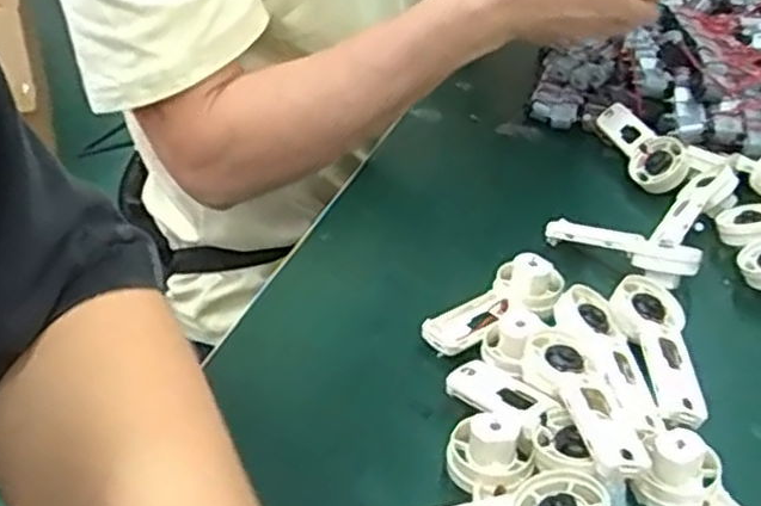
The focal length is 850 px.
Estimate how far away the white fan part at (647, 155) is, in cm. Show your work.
Edge pixels: (595, 122), (684, 179)
Actual span ≈ 7.6 cm
Apparent span = √((684 - 595)² + (179 - 122)²) = 106 px
Distance = focal length · actual span / apparent span = 850 · 7.6 / 106 = 60.9 cm
